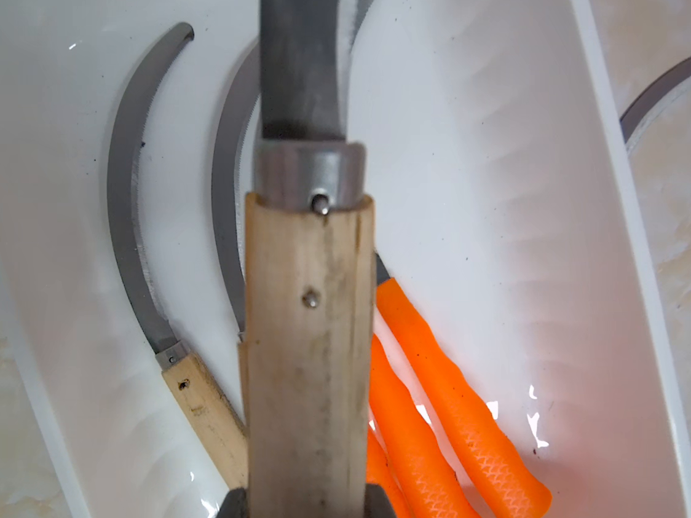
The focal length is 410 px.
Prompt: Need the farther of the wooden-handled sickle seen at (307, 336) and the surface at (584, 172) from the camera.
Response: surface at (584, 172)

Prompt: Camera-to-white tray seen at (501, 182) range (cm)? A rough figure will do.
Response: 23

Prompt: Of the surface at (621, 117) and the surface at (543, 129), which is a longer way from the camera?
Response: surface at (621, 117)

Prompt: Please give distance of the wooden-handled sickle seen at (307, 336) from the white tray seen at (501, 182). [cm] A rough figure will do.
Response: 20

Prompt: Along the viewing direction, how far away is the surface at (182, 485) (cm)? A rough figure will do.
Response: 21

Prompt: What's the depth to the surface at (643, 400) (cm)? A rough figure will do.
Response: 20

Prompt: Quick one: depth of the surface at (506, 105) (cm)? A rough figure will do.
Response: 21

